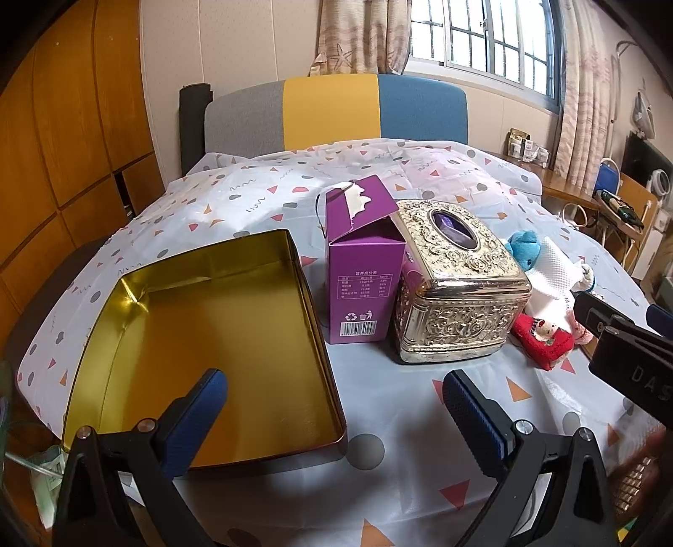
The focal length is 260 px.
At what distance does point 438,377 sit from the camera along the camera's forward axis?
22.6 cm

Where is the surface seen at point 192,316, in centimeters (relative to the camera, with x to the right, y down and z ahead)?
(-18.1, 2.9, 29.6)

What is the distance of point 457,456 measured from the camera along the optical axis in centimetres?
16.5

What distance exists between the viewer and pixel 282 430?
19.2 centimetres

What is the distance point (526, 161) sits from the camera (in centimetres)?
99.5

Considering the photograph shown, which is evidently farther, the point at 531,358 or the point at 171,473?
the point at 531,358

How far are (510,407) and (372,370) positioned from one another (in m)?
0.148

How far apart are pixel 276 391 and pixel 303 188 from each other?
1.625 feet

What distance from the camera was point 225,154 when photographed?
92.7 centimetres

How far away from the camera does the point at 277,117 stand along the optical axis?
2.776ft

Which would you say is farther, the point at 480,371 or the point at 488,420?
the point at 480,371

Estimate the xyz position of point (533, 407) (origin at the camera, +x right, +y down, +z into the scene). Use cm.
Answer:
(20.0, 11.3, 18.3)

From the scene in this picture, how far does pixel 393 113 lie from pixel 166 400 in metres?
1.089

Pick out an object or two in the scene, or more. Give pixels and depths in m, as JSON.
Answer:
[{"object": "torn-open purple carton", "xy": [364, 274], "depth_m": 0.203}, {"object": "open gold tin", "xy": [202, 349], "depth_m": 0.257}, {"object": "ornate gold tissue box", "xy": [459, 286], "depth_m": 0.180}]

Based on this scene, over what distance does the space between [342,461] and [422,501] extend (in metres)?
0.073

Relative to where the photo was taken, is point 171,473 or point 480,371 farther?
point 480,371

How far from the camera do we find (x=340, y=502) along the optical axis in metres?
0.146

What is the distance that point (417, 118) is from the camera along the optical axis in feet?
2.653
